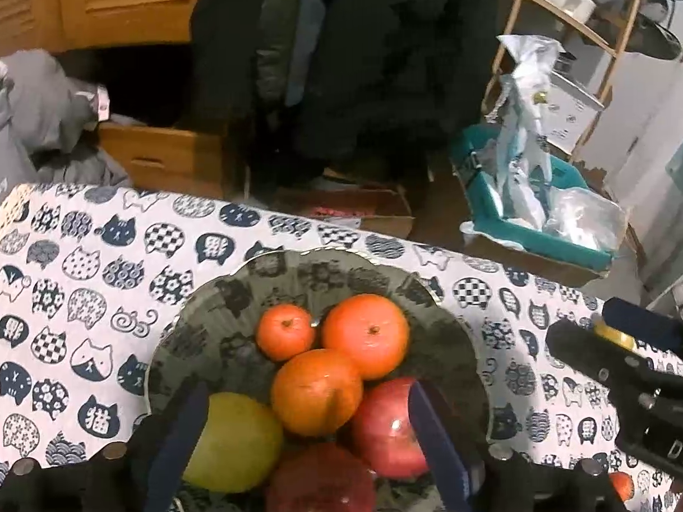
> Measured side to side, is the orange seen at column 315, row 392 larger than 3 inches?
no
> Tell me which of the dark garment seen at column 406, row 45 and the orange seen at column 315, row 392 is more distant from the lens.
the dark garment
